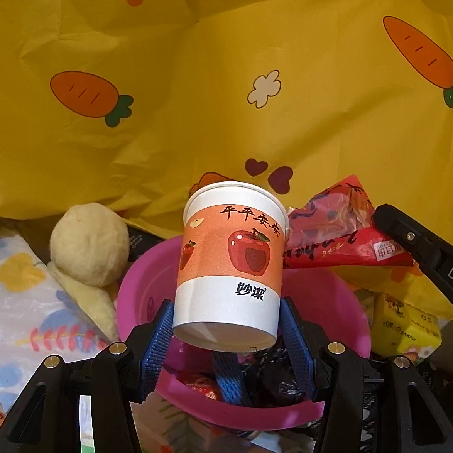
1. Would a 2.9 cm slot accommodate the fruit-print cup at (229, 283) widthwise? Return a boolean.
False
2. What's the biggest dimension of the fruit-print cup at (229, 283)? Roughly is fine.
close to 9 cm
